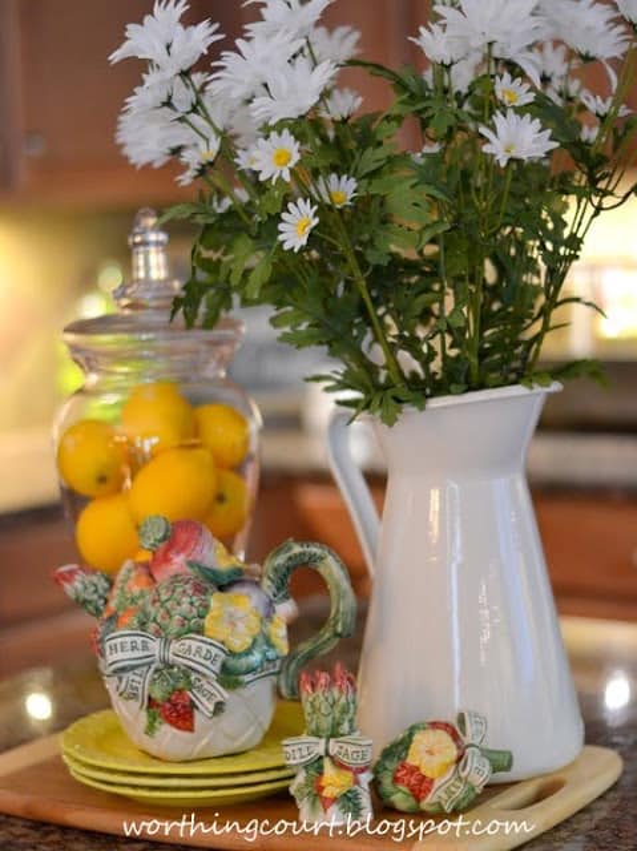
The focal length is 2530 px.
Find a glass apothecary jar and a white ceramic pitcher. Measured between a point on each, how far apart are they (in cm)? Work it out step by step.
Glass apothecary jar: pixel (153, 418), depth ≈ 198.0 cm
White ceramic pitcher: pixel (462, 581), depth ≈ 184.9 cm
Difference across the image ≈ 26.3 cm
Depth difference = 198.0 − 184.9 = 13.1 cm
Distance = √(difference across the image² + depth difference²) = √(26.3² + 13.1²) = 29.4 cm
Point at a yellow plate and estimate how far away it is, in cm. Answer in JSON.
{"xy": [133, 759], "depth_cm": 181.2}
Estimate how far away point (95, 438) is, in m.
1.985
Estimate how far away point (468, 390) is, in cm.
186.1
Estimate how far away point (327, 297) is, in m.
1.869
